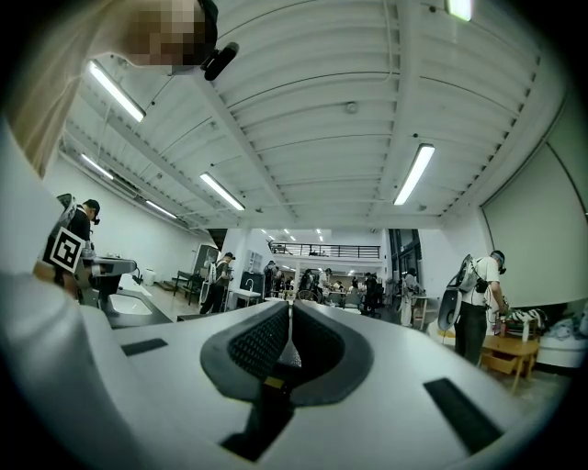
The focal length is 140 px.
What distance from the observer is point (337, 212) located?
3.296 meters

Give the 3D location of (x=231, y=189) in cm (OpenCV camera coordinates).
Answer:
(-137.2, -96.6, 296.2)

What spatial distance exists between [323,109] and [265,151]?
1.022m

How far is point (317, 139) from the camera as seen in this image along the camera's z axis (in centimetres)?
162.1

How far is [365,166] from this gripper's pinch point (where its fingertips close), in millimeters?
2357

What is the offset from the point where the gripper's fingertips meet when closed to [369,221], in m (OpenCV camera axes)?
(1.931, -0.307, 3.063)

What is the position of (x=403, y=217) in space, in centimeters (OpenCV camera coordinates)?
(272.3, -36.2, 284.9)

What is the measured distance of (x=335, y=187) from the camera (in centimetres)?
247.3

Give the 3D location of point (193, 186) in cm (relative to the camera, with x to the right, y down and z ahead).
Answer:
(-237.2, -109.6, 289.4)

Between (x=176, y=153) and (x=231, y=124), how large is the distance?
152.2cm

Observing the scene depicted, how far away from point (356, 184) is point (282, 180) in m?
1.337

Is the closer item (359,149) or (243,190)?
(359,149)

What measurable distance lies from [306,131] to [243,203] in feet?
8.035

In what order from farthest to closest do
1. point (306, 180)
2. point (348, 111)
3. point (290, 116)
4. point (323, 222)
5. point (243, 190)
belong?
point (323, 222)
point (243, 190)
point (306, 180)
point (290, 116)
point (348, 111)

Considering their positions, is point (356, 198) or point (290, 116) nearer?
point (290, 116)

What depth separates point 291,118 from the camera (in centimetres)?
140.0

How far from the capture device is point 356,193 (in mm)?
2508

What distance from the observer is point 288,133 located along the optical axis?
1.597 meters

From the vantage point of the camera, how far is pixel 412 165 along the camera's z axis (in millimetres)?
1274

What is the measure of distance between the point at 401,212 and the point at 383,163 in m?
1.632

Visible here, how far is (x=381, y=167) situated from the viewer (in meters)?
1.816

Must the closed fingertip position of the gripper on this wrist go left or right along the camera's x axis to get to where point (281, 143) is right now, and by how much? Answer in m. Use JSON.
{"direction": "left", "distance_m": 0.131}

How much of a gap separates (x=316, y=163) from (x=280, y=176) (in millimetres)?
696

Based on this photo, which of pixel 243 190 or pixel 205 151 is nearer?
pixel 205 151

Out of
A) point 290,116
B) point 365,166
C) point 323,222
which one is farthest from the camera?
point 323,222

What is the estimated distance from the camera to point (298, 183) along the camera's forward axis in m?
2.510
